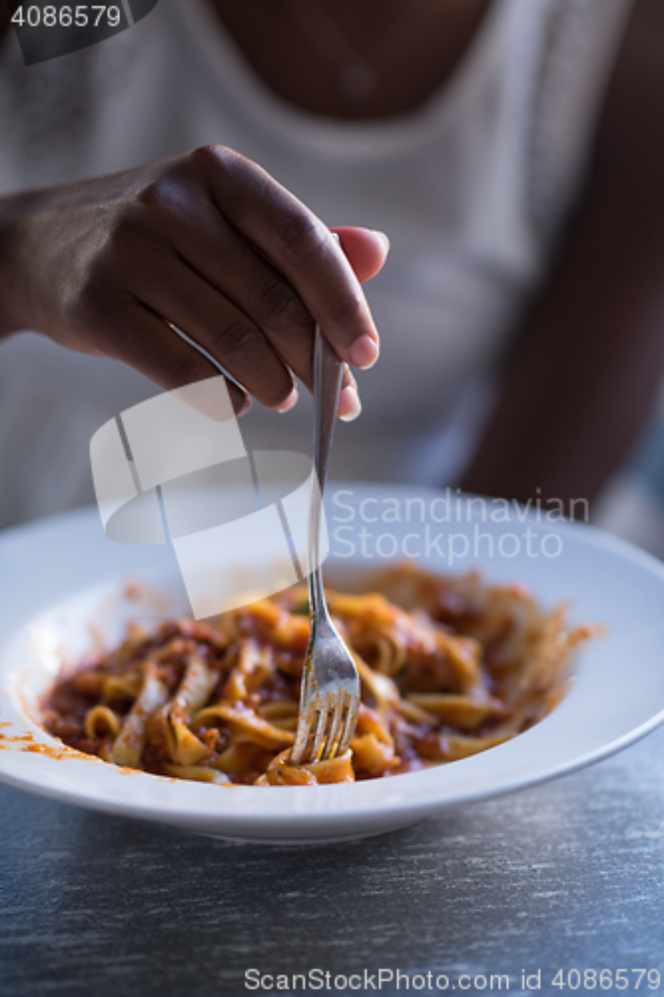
Query: Tell me how far it is between the fork located at (x=324, y=643) and the fork handle located at (x=322, y=453). (Unit: inches) Round it.
Result: 3 inches
